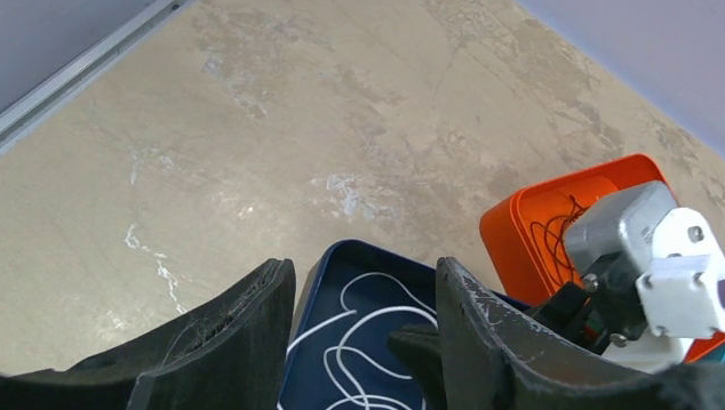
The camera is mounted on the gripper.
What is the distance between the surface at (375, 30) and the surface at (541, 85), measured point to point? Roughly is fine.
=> 8 inches or so.
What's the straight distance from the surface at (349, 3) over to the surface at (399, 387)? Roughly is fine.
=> Straight line: 15 inches.
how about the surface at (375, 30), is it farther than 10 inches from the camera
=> Yep
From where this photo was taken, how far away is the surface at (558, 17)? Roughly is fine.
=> 23 inches, roughly.
